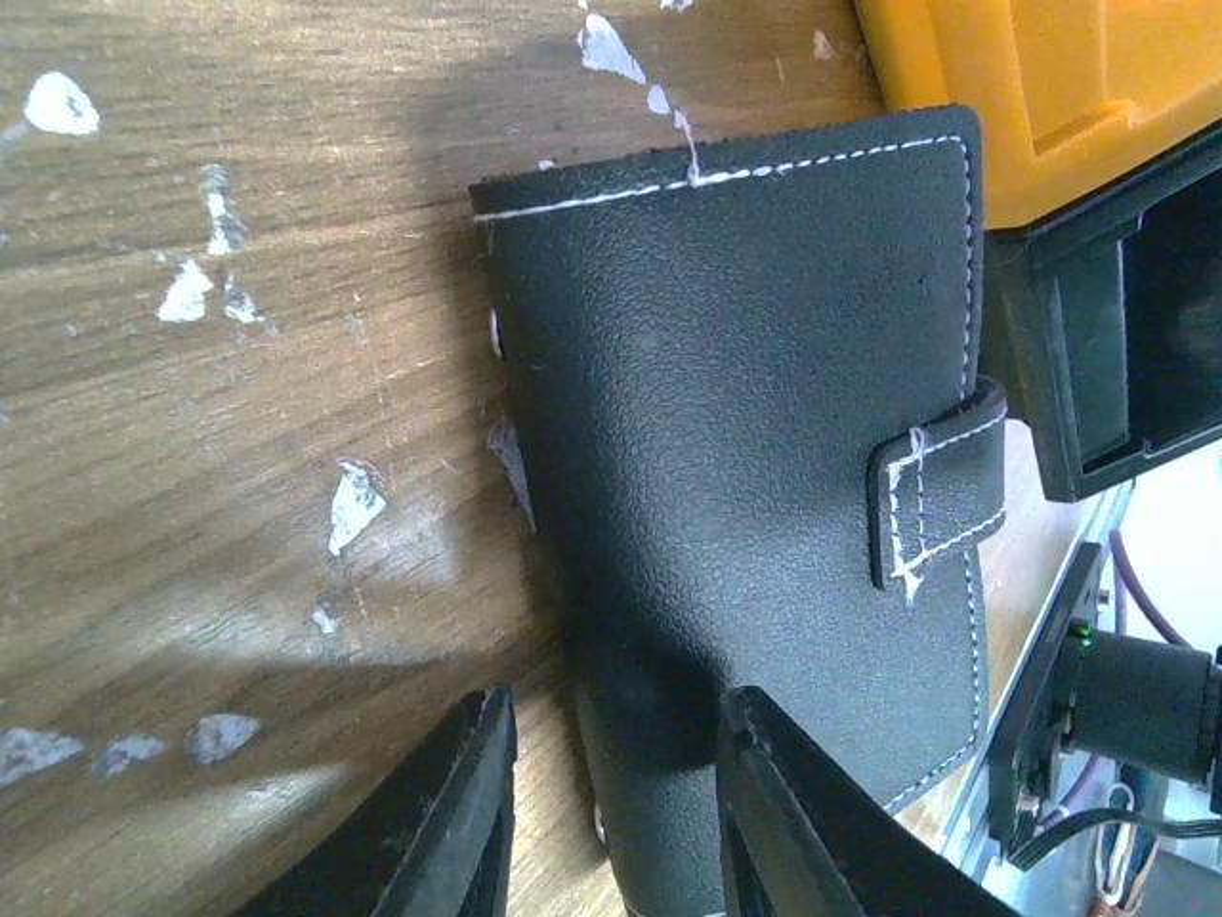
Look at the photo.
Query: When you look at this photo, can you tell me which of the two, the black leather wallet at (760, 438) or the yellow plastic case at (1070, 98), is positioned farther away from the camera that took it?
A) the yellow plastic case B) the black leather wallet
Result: A) the yellow plastic case
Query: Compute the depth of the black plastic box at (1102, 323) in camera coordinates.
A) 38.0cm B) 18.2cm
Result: B) 18.2cm
